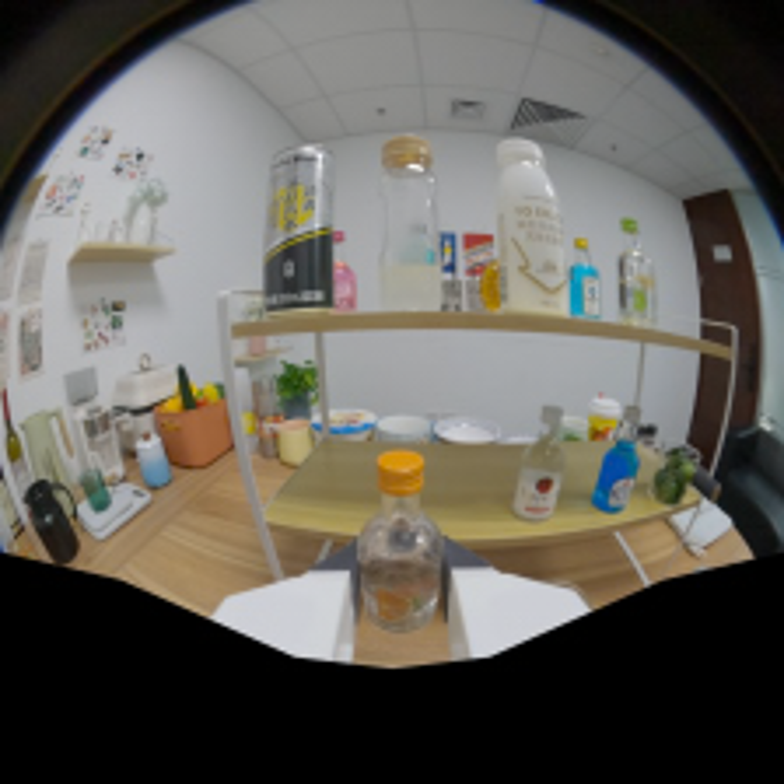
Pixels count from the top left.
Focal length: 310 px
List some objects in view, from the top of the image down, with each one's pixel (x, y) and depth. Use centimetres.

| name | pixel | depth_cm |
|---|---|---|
| black and silver can | [299, 222] | 18.4 |
| clear bottle with white label | [530, 229] | 16.9 |
| glass bottle with wooden lid | [411, 264] | 19.0 |
| pink bottle | [344, 281] | 30.5 |
| clear bottle with green cap | [638, 295] | 16.9 |
| blue bottle | [586, 302] | 26.7 |
| green potted plant | [299, 383] | 141.8 |
| white bowl | [344, 425] | 62.7 |
| white bowl | [456, 428] | 67.4 |
| white bowl | [390, 428] | 67.9 |
| orange basket | [201, 435] | 61.2 |
| blue bottle | [621, 467] | 20.4 |
| clear bottle with white label | [544, 467] | 21.2 |
| blue bottle | [155, 467] | 50.4 |

